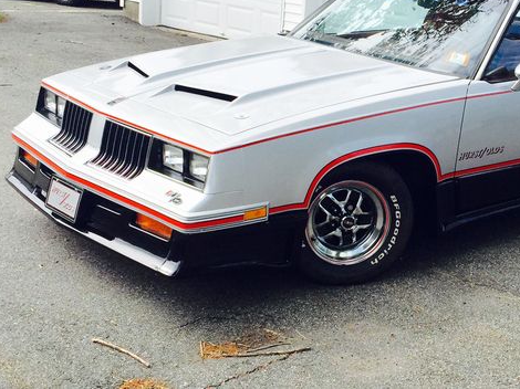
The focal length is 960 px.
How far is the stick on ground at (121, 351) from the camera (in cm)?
409.0
